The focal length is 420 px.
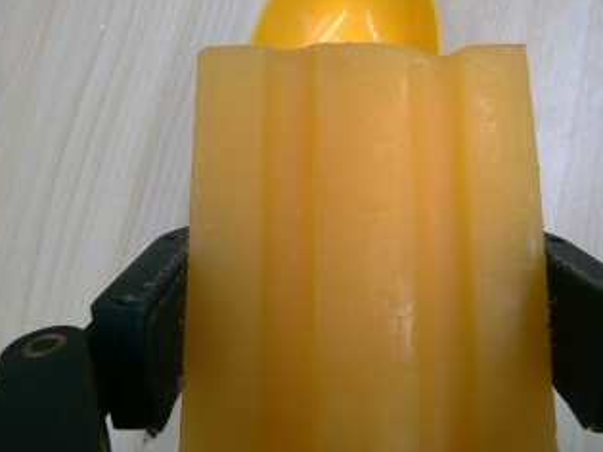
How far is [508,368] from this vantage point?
7.3cm

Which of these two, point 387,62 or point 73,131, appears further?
point 73,131

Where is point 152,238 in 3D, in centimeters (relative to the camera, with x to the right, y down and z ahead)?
(-8.0, 0.7, 22.8)

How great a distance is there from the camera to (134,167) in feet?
0.770

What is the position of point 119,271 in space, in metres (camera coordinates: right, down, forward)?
(-0.098, 0.024, 0.228)

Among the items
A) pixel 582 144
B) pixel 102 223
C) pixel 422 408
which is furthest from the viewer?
pixel 102 223

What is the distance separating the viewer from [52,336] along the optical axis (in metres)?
0.067

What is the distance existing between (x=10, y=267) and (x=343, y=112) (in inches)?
9.43

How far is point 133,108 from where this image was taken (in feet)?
0.786

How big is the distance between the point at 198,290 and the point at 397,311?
37 millimetres

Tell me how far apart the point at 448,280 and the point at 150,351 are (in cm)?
5.3

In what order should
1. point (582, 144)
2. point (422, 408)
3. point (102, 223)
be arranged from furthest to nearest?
1. point (102, 223)
2. point (582, 144)
3. point (422, 408)

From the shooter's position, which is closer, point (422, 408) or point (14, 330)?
point (422, 408)

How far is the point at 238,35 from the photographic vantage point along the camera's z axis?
23.6 cm

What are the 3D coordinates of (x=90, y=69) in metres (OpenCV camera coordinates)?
(-0.123, -0.091, 0.246)

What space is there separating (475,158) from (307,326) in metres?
0.044

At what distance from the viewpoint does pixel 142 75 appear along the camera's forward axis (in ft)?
0.791

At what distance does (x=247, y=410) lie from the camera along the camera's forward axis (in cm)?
7.5

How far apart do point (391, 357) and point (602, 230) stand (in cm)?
17.6

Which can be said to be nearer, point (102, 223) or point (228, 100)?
point (228, 100)

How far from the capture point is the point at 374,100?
3.05 inches

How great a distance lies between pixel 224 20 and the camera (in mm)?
237
